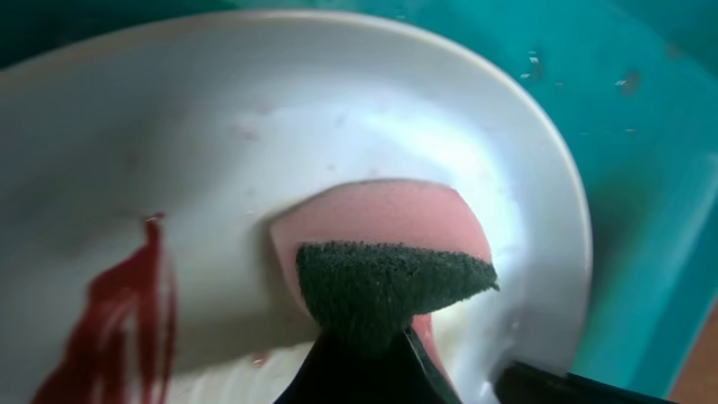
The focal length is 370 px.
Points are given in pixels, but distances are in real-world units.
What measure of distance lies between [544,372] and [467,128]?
0.329ft

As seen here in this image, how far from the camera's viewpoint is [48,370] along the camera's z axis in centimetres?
7.4

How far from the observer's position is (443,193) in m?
0.10

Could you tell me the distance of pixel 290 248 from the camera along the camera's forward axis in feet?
0.27

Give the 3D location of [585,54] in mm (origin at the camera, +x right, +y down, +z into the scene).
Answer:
(72, -47, 115)

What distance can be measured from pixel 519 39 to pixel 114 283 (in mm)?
118

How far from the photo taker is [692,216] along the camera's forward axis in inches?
7.45

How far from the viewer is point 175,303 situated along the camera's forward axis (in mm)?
82

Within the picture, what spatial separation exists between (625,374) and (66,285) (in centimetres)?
27.1

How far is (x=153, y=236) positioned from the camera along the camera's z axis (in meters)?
0.08

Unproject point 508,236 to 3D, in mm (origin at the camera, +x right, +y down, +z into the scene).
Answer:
(49, 11, 120)

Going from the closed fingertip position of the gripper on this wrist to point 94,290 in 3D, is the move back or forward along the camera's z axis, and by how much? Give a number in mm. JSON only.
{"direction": "back", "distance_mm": 21}

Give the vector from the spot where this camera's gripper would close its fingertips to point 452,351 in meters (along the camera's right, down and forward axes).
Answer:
(0.034, 0.019, 0.034)

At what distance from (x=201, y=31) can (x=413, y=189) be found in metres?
0.06

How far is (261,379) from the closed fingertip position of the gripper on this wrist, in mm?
29

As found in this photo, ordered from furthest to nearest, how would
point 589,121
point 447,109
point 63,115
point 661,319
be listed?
point 661,319 > point 589,121 > point 447,109 > point 63,115

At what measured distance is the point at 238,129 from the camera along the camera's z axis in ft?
0.24

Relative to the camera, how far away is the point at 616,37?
11.9 cm

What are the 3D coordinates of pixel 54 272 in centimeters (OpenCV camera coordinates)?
(-5.9, 1.3, 7.0)

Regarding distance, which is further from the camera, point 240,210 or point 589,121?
point 589,121

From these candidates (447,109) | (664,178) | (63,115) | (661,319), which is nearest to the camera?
(63,115)

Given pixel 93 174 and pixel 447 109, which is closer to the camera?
pixel 93 174

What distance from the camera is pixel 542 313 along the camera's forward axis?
0.434ft

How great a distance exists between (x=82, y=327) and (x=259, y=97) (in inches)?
2.37

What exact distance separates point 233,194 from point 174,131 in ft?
0.06

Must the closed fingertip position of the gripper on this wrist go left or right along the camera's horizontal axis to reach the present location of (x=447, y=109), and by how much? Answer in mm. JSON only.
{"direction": "right", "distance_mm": 23}
